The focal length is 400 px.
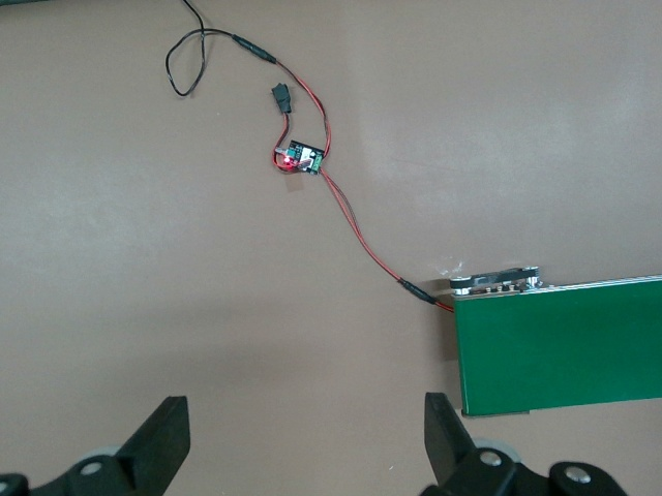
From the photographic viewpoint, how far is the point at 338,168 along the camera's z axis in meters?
0.558

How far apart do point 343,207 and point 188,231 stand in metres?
0.223

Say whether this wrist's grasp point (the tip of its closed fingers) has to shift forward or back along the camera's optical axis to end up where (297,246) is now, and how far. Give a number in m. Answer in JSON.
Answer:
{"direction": "forward", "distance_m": 0.401}

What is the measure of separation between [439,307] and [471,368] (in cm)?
9.6

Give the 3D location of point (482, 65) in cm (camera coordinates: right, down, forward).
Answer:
(20.2, -25.6, 54.3)

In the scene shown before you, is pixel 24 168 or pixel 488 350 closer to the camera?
pixel 488 350

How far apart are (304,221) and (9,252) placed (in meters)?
0.430

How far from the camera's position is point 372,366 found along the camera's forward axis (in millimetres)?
572

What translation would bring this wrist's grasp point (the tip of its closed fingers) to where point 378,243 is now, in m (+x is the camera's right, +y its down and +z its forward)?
(0.071, -0.075, 0.398)

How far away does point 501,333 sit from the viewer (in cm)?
49.8

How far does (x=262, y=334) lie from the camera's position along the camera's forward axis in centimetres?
57.3

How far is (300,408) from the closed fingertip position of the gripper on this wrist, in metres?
0.447

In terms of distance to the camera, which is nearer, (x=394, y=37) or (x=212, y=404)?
(x=394, y=37)

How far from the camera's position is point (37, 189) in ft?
1.865

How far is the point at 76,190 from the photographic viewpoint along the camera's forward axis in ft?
1.862

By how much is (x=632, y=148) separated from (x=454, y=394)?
0.420m

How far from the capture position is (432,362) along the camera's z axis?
0.570 metres

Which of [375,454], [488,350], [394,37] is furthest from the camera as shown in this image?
[375,454]

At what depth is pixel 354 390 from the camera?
575 millimetres

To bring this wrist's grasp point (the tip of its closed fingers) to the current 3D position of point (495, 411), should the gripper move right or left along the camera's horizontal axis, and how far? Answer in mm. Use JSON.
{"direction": "right", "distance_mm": 213}

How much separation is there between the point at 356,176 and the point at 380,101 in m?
0.107

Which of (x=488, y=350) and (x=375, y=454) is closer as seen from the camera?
(x=488, y=350)

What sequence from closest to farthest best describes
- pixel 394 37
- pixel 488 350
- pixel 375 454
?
pixel 488 350 → pixel 394 37 → pixel 375 454

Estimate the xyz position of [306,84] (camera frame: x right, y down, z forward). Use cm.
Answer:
(-3.8, -23.3, 55.1)

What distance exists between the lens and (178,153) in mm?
561

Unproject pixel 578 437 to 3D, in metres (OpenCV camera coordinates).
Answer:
(0.351, 0.266, 0.570)

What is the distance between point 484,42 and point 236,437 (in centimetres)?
65.8
